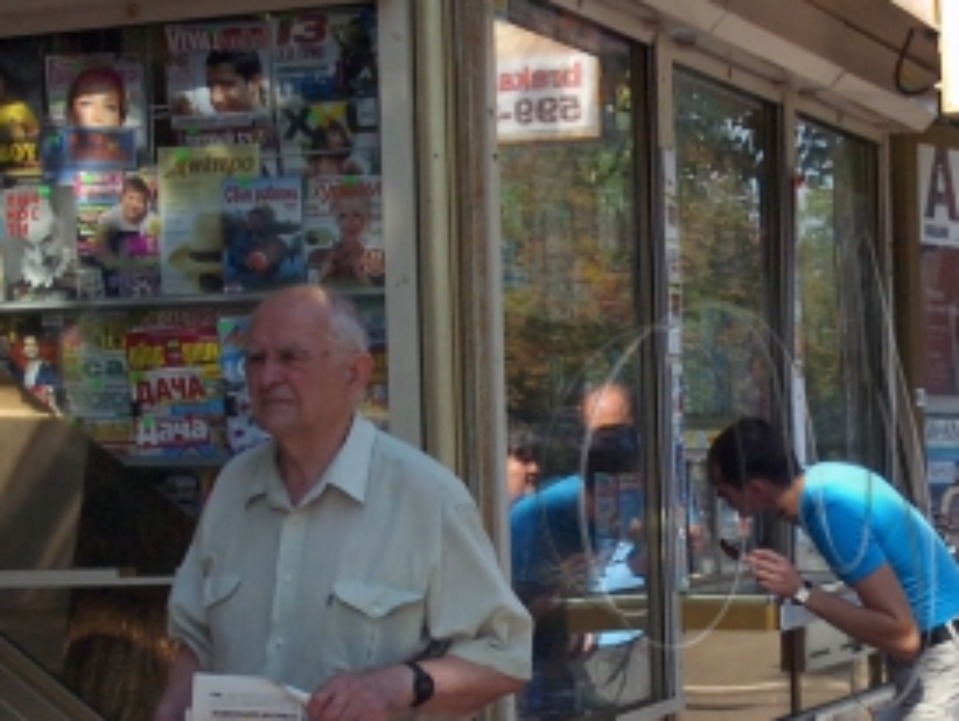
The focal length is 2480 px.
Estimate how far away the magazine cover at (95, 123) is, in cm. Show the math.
Edges: (95, 53), (95, 169)
Physical size ≈ 26.4 cm
Size in pixels = 169 − 53 = 116 px
Depth = focal length × physical size ÷ size in pixels = 2480 × 26.4 ÷ 116 = 564.4 cm
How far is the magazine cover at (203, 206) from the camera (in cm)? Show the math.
Edges: (202, 135), (202, 296)
Physical size ≈ 36.0 cm
Size in pixels = 296 − 135 = 161 px
Depth = focal length × physical size ÷ size in pixels = 2480 × 36.0 ÷ 161 = 554.5 cm
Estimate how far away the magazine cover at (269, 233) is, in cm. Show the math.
Edges: (263, 174), (263, 291)
Physical size ≈ 25.9 cm
Size in pixels = 291 − 174 = 117 px
Depth = focal length × physical size ÷ size in pixels = 2480 × 25.9 ÷ 117 = 549.0 cm
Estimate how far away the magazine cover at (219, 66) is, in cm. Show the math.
Edges: (229, 20), (229, 127)
Physical size ≈ 23.8 cm
Size in pixels = 127 − 20 = 107 px
Depth = focal length × physical size ÷ size in pixels = 2480 × 23.8 ÷ 107 = 551.6 cm
